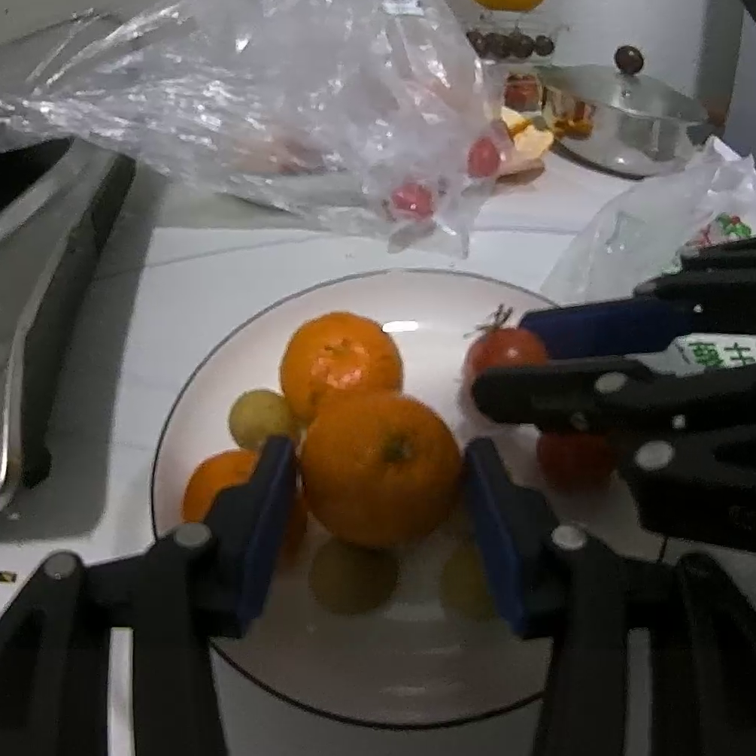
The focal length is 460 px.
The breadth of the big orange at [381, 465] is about 3.8 centimeters.
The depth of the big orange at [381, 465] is 9.8 centimeters.
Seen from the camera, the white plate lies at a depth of 10.8 centimeters.
